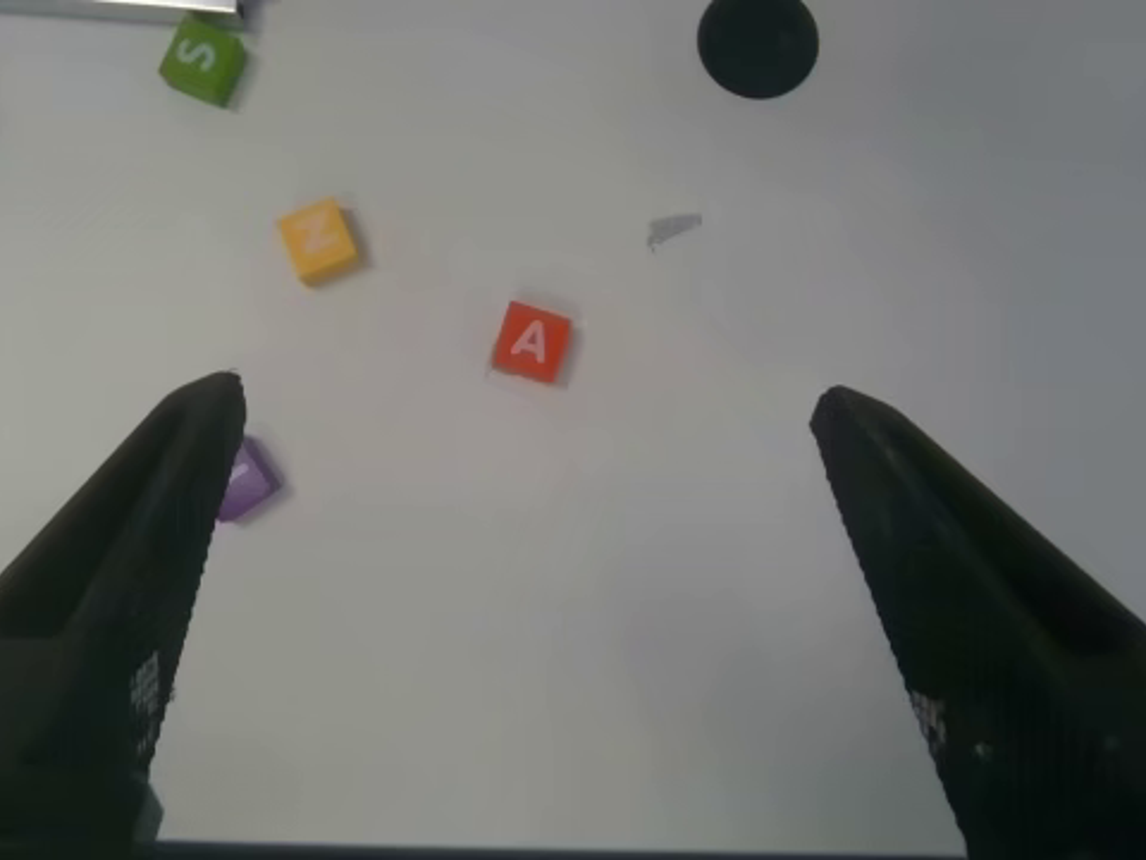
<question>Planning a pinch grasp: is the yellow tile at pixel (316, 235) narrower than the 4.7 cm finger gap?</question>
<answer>Yes</answer>
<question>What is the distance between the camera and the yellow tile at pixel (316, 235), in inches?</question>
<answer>Looks like 13.8 in.</answer>
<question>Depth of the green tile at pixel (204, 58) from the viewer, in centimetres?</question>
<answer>Approximately 35.6 cm.</answer>
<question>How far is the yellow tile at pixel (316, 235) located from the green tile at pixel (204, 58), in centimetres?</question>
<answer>approx 9.9 cm</answer>
